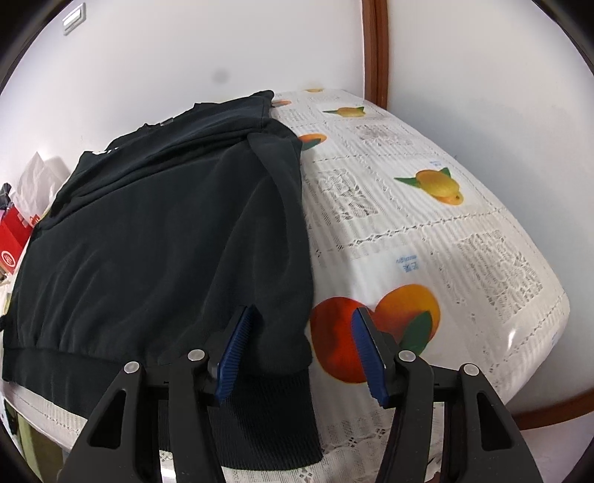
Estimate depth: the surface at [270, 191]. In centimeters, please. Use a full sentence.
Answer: The camera sees the surface at [270, 191] at a depth of 17.1 cm.
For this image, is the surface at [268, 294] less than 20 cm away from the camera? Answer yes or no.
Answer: yes
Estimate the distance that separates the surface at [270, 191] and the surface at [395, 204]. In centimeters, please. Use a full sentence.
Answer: Measured in 3D, the distance from the surface at [270, 191] to the surface at [395, 204] is 10.7 cm.
